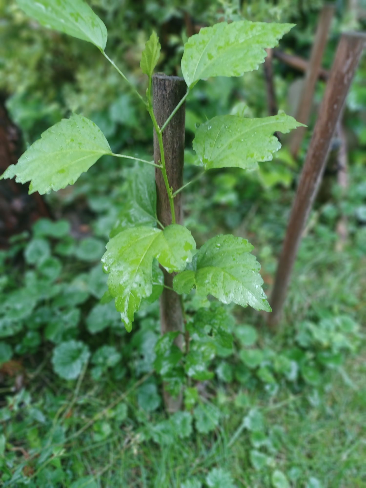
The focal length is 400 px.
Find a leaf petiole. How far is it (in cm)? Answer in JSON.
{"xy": [136, 159], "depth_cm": 40.2}
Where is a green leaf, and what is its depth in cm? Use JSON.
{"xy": [228, 48], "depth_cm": 34.7}
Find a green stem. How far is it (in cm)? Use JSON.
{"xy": [162, 153], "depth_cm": 37.9}
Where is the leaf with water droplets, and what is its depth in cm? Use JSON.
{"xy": [240, 140], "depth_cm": 37.6}
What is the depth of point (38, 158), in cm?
34.8
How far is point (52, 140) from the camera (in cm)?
35.3
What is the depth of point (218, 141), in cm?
39.0
